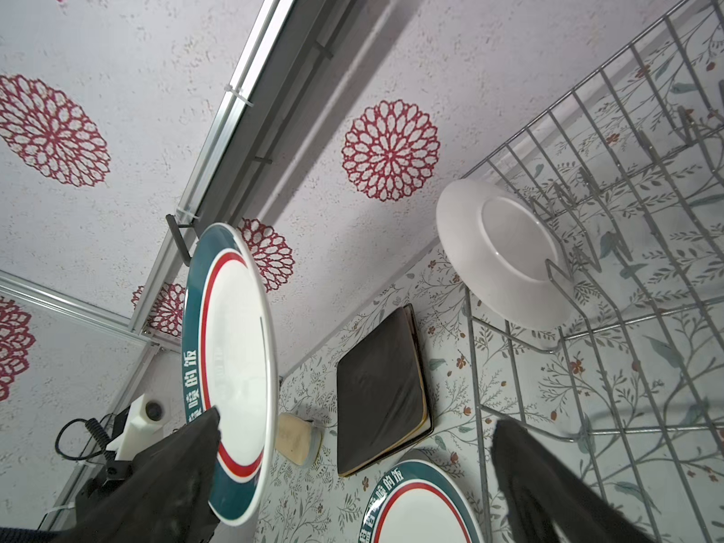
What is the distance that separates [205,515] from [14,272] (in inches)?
37.58

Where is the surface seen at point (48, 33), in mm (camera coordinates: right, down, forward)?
(-428, -305, 400)

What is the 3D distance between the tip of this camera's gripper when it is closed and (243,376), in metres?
0.191

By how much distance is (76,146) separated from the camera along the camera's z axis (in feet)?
1.645

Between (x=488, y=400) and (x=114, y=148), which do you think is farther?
(x=114, y=148)

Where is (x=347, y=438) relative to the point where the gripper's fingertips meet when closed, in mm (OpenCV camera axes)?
(-21, 213, 419)

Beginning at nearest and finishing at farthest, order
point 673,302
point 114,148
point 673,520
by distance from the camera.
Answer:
point 673,520 < point 673,302 < point 114,148

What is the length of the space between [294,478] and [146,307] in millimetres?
506

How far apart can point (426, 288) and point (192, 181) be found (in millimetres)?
449

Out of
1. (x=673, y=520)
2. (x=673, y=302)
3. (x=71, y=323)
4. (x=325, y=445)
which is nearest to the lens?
(x=673, y=520)

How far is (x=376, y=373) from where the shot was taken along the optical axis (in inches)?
21.00

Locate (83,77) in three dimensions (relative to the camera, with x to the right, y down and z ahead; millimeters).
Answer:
(-411, -269, 436)

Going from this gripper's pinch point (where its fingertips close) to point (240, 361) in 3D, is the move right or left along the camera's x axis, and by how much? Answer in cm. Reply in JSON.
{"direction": "left", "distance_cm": 10.1}

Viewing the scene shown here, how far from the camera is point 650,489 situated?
238 mm

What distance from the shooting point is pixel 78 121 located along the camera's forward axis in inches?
18.74

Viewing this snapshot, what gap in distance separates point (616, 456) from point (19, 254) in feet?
3.448

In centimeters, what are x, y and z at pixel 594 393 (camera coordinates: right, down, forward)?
(21.9, 10.8, 29.2)

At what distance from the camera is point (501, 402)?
359mm

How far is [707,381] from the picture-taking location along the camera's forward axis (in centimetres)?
23.8

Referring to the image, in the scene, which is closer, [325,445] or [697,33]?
[697,33]

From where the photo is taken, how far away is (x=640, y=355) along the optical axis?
27.7 centimetres

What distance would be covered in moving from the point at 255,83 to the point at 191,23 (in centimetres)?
10.6

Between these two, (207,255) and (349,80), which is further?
(349,80)

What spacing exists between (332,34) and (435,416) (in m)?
0.465

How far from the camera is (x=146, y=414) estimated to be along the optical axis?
1.025 ft

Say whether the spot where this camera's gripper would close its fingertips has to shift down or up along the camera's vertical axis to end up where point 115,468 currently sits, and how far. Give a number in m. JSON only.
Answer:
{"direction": "down", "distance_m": 0.105}

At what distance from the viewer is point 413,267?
617 millimetres
